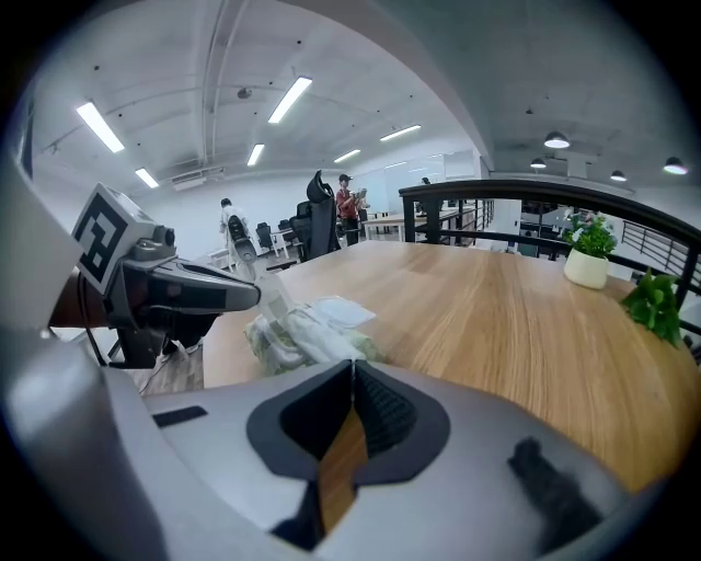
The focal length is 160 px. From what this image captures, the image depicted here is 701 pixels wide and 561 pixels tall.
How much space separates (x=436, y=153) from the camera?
3881 mm

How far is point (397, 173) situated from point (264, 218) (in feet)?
15.68

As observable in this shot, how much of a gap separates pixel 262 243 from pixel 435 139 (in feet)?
20.98

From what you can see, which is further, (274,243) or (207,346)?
(274,243)

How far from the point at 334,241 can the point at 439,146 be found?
527.7 cm

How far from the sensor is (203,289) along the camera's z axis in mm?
113

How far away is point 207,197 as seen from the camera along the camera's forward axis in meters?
3.90

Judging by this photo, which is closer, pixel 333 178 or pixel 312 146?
pixel 312 146

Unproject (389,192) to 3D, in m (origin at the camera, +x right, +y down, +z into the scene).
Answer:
(1.249, -2.994, 5.183)

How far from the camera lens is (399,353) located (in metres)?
0.20

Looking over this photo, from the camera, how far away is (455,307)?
265 millimetres

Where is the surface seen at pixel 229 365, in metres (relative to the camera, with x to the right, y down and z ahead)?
(-0.195, 0.135, 0.211)

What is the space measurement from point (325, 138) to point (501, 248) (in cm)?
592.3

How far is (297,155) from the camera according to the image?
199.34 inches

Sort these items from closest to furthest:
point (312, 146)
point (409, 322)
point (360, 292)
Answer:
point (409, 322) < point (360, 292) < point (312, 146)

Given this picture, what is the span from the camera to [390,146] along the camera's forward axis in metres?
4.43

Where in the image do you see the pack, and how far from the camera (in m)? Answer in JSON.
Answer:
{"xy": [302, 335], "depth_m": 0.157}

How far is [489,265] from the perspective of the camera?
1.272 feet
